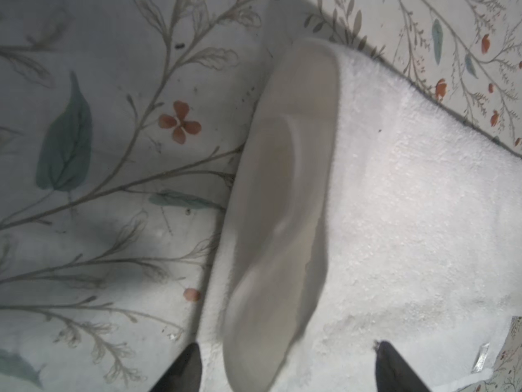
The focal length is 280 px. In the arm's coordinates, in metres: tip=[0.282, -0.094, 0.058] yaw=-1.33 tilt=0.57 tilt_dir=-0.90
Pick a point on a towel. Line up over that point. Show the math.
Towel: pixel (445, 242)
Spot straight below the gripper: (240, 298)
Offset right in the image: about 0.138 m
Offset up in the image: about 0.003 m
Image right, in the arm's axes = (cos(yaw), sin(yaw)) = (cos(-1.33), sin(-1.33)) = (0.238, -0.971)
Image up, in the arm's axes = (-sin(yaw), cos(yaw)) = (0.971, 0.238)
Move = offset right * image right + offset up * image up = 0.138 * (0.238, -0.971) + 0.003 * (0.971, 0.238) = (0.036, -0.133) m
Target = tip + move = (0.282, -0.094) + (0.036, -0.133) = (0.318, -0.227) m
Distance to move = sqrt(0.036^2 + (-0.133)^2) = 0.138 m
Lined up before moving (within 0.02 m)? 0.138 >= 0.02, so no
